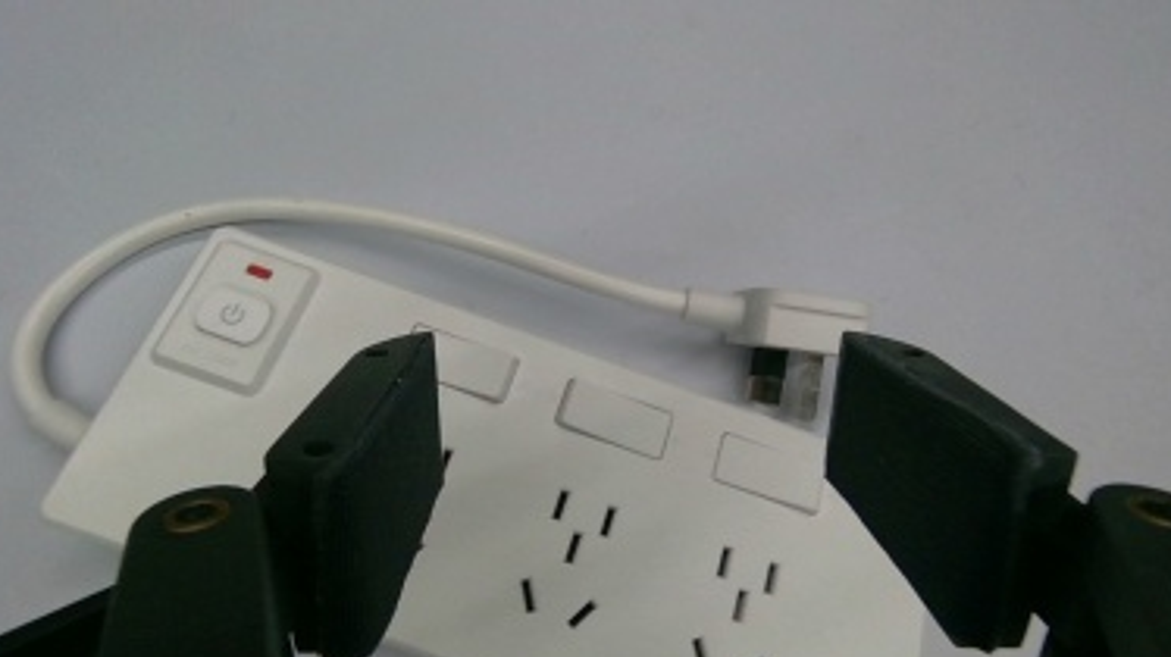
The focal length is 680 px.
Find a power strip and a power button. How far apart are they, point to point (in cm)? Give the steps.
Power strip: at (652, 580), depth ≈ 16.8 cm
Power button: at (233, 314), depth ≈ 17.4 cm
Gap in the image plane ≈ 12.6 cm
Depth gap = 17.4 - 16.8 = 0.6 cm
Straight-line distance = √(gap in the image plane² + depth gap²) = √(12.6² + 0.6²) = 12.6 cm
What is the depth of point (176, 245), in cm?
20.6
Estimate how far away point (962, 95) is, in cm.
27.5
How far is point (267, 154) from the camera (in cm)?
21.9
